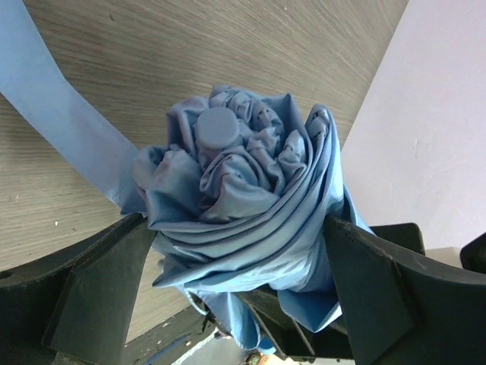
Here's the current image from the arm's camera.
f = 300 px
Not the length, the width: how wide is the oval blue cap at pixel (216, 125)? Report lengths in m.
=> Probably around 0.016 m.
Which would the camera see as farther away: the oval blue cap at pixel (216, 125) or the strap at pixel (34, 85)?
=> My answer is the strap.
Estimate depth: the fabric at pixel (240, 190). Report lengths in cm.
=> About 10.7 cm.
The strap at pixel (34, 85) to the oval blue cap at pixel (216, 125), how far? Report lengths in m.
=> Around 0.102 m.
